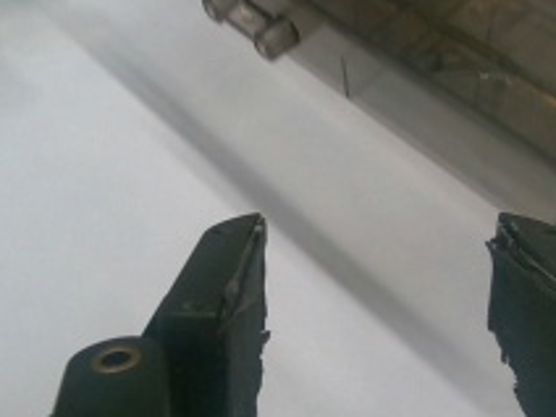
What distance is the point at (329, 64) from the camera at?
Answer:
About 0.170 meters from the camera.
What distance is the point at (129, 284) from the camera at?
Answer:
About 0.233 meters from the camera.
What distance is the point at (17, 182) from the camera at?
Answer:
About 0.269 meters from the camera.
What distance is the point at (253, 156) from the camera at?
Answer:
About 0.256 meters from the camera.
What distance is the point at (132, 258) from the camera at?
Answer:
About 0.239 meters from the camera.
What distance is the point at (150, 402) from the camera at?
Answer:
About 0.062 meters from the camera.
